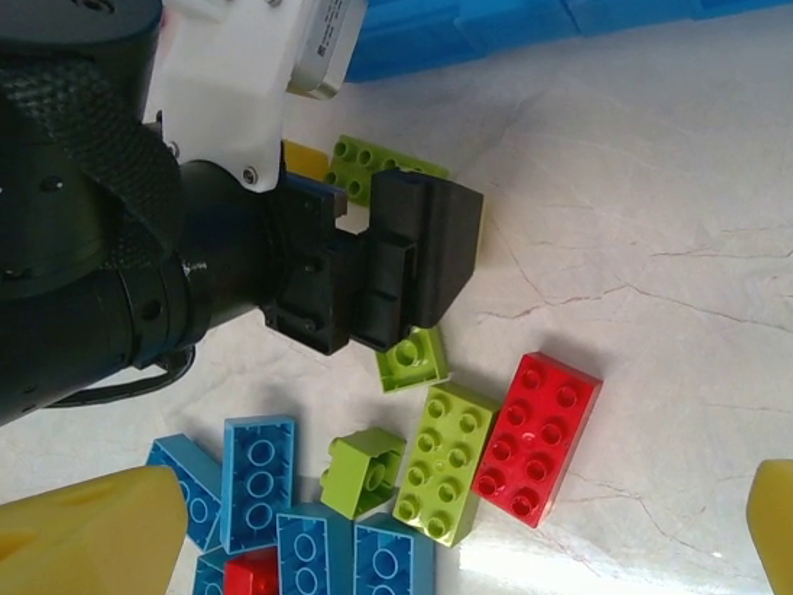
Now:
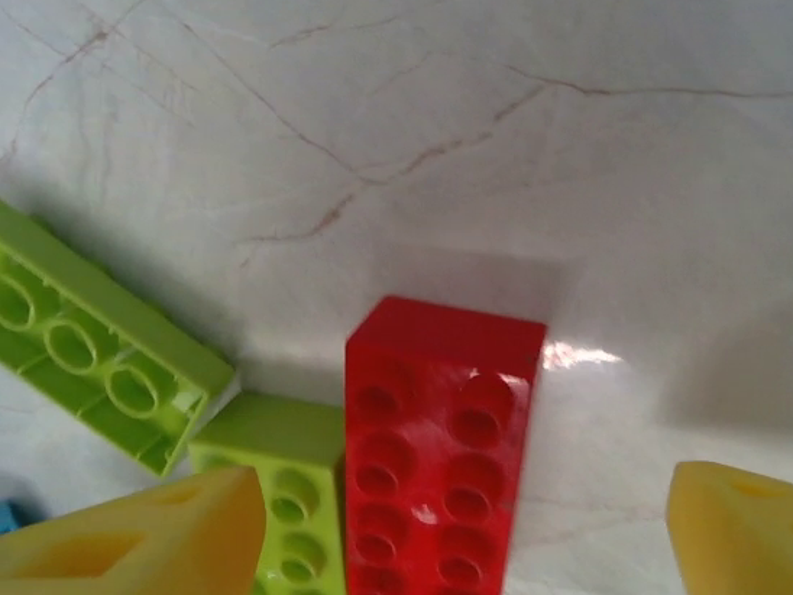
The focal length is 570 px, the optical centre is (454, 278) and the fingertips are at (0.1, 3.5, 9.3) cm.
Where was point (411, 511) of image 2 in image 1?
[523, 437]
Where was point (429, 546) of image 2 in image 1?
[524, 458]
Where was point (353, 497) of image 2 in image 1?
[499, 426]
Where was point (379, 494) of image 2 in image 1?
[511, 426]
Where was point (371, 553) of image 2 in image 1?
[497, 456]
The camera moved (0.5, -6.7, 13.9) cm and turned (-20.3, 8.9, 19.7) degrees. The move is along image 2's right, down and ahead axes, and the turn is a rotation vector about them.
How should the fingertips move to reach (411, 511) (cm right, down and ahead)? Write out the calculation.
In image 1: (523, 437)
Lens distortion: small
Corrected for the turn = (523, 437) rotated by (20.3, -8.9, -19.7) degrees = (448, 218)
Disparity in y = 218 - 511 = -293 px
Pixels from centre = 218 - 278 = -60 px
Depth = (focal length × move down - pixels from centre × move ahead) / disparity = (570 × (-6.7) - (-60) × 13.9) / (-293) = (-3819 - (-834)) / (-293) = -2985 / (-293) = 10.2 cm
Right of the camera = (x - centre x) × depth / focal length = (411 - 454) × 10.2 / 570 = -0.8 cm
Down from the camera = (y - centre y) × depth / focal length = (511 - 278) × 10.2 / 570 = 4.2 cm
Offset = (right, down, depth) - fingertips = (-0.8, 4.2, 10.2) - (0.1, 3.5, 9.3) = (-0.9, 0.7, 0.9) cm
Between the fingers? maybe
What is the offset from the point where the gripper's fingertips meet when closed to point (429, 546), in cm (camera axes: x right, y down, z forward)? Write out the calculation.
In image 1: (524, 458)
Lens distortion: small
Corrected for the turn = (524, 458) rotated by (20.3, -8.9, -19.7) degrees = (455, 236)
Disparity in y = 236 - 546 = -310 px
Pixels from centre = 236 - 278 = -42 px
Depth = (focal length × move down - pixels from centre × move ahead) / disparity = (570 × (-6.7) - (-42) × 13.9) / (-310) = (-3819 - (-583.8)) / (-310) = -3235.2 / (-310) = 10.4 cm
Right of the camera = (x - centre x) × depth / focal length = (429 - 454) × 10.4 / 570 = -0.5 cm
Down from the camera = (y - centre y) × depth / focal length = (546 - 278) × 10.4 / 570 = 4.9 cm
Offset = (right, down, depth) - fingertips = (-0.5, 4.9, 10.4) - (0.1, 3.5, 9.3) = (-0.6, 1.4, 1.1) cm
Between the fingers? no
